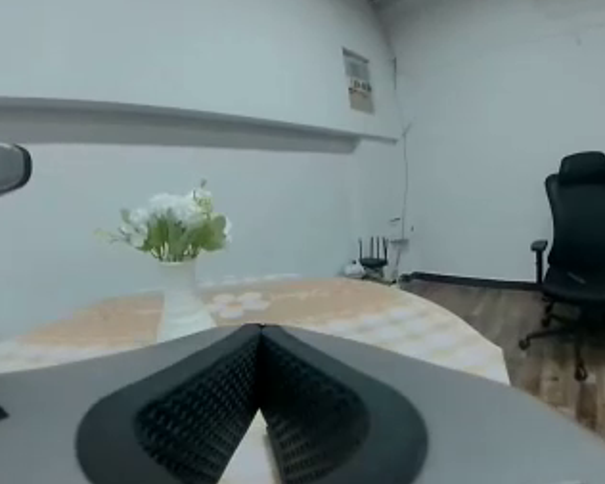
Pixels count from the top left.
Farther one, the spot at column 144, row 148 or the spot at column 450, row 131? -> spot at column 450, row 131
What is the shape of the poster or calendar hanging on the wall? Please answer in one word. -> Rectangular
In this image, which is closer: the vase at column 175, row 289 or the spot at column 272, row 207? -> vase at column 175, row 289
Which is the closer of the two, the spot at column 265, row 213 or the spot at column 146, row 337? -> spot at column 146, row 337
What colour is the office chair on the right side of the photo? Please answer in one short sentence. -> The office chair is black.
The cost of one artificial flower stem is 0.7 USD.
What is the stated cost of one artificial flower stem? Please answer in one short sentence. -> The stated cost of one artificial flower stem is 0.7 USD.
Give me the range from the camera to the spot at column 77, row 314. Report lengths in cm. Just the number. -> 66
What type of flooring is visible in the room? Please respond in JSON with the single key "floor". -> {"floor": "wood-look planks"}
